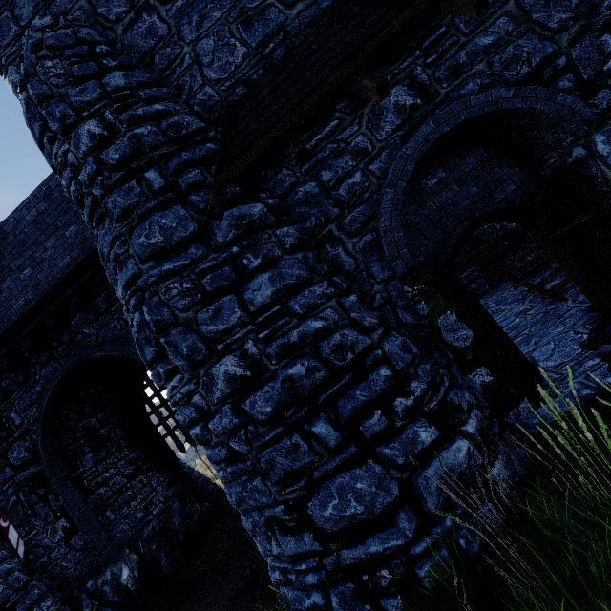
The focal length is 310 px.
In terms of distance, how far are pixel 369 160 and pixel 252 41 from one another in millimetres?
2696

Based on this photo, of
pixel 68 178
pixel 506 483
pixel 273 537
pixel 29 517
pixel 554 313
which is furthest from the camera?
pixel 29 517

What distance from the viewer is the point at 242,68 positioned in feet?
15.9

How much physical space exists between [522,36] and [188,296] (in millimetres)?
5859

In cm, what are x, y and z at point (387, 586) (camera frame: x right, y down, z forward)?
(89, 307, 333)

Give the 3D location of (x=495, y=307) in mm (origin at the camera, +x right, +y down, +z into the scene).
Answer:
(6142, 77, 9852)

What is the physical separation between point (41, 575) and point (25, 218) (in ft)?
34.9

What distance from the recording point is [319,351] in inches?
152

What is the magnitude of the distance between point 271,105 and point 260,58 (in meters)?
1.36

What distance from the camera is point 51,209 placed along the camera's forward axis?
8.52 metres

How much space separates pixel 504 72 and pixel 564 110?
975 millimetres

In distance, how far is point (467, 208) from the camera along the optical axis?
17.6 ft

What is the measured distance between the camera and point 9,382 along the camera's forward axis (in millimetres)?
9352

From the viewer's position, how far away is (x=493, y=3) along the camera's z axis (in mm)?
4332

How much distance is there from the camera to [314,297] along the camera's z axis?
13.4ft

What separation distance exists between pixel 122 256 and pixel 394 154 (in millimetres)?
4203

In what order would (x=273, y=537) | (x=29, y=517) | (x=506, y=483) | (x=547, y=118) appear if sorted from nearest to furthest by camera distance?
(x=506, y=483), (x=273, y=537), (x=547, y=118), (x=29, y=517)

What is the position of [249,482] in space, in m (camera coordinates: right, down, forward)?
(-0.72, 2.29, 3.94)

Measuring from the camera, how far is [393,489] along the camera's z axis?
3459mm

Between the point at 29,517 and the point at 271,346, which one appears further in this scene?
the point at 29,517

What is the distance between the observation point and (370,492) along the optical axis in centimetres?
344

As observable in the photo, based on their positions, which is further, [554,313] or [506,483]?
[554,313]

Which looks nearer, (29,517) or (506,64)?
(506,64)
